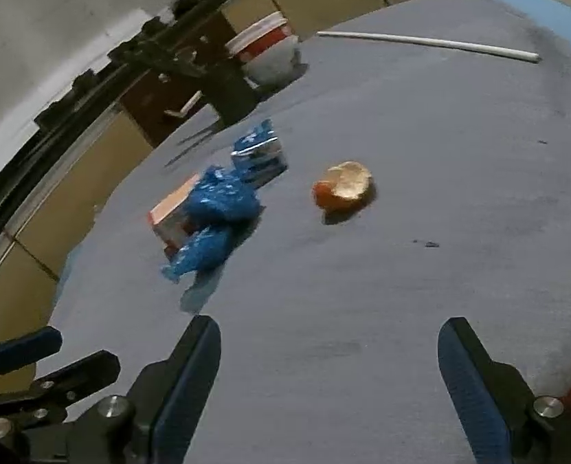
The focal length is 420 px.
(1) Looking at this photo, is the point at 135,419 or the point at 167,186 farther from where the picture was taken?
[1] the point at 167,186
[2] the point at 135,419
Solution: 1
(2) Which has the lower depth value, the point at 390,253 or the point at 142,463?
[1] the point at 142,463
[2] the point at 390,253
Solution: 1
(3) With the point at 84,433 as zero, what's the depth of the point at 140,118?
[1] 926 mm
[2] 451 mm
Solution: 1
